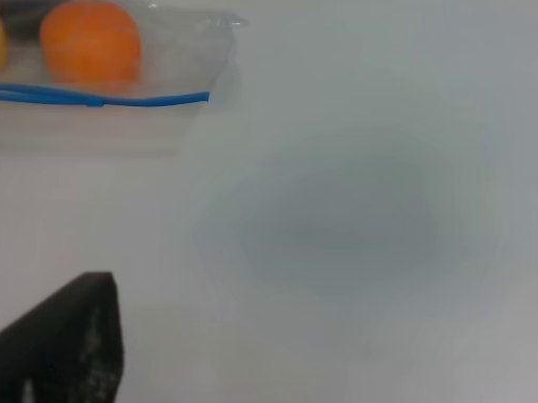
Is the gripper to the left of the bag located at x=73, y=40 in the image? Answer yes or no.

No.

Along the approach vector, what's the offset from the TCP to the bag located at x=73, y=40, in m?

~0.390 m.

